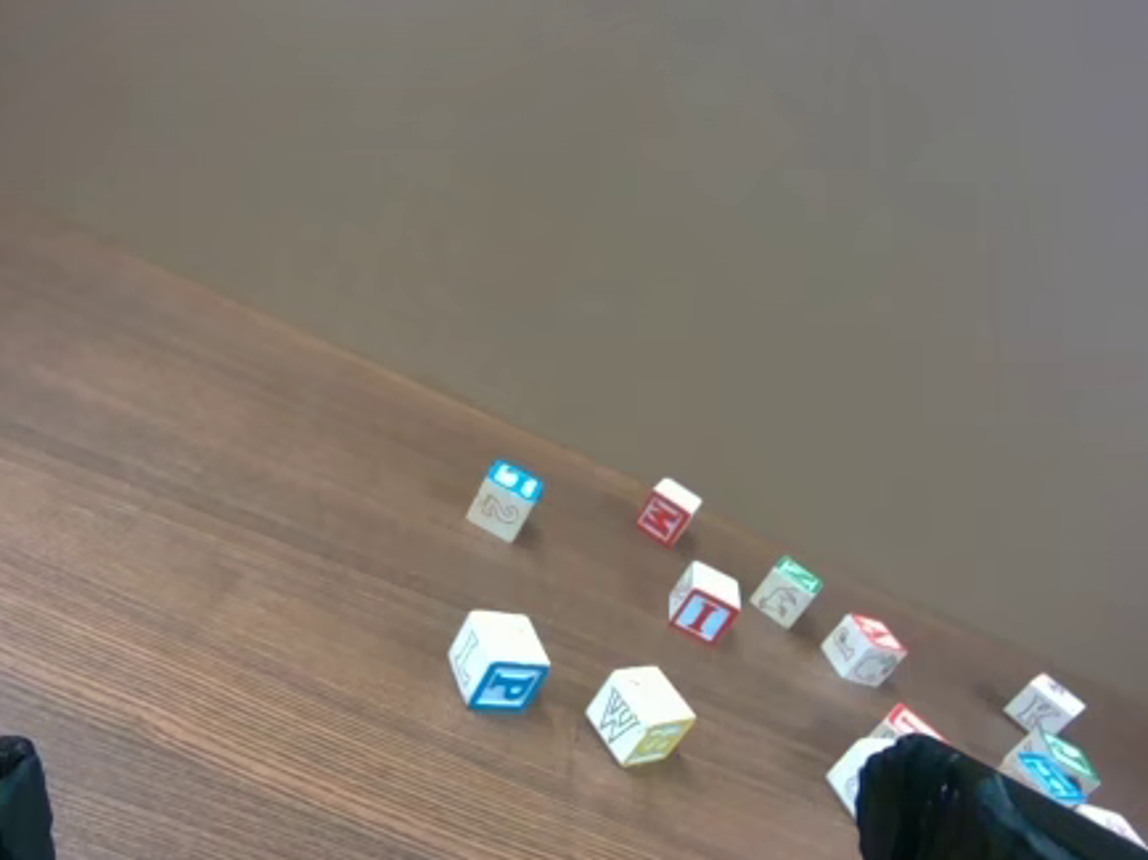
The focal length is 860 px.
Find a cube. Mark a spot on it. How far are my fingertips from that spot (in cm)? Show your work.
Where the fingertips would meet: at (463, 782), depth ≈ 9.5 cm
Cube: at (641, 715), depth ≈ 36.6 cm
Ahead = object depth − fingertip depth = 36.6 − 9.5 = 27.1 cm
Right of the fingertips ≈ 7.3 cm
Down from the fingertips ≈ 6.7 cm
Distance = √(ahead² + right² + down²) = √(27.1² + 7.3² + 6.7²) = 28.9 cm
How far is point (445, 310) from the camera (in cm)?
60.2
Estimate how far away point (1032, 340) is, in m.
0.563
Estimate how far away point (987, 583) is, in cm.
65.1
